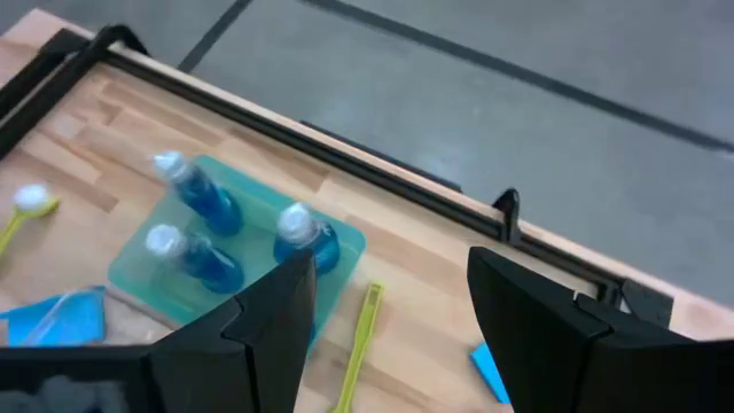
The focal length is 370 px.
The camera is staying still. Which way should the green tray at (172,291) move so it's centred from side to side in the photo?
right
In the picture, is the cap at (296,223) further left or further right than the green tray at (172,291)?
right
Is a gripper opening of 2 inches too small to fit around the bottle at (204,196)? (Y/N)
N
camera fixed. does the bottle move left or right to get centred horizontally?
right
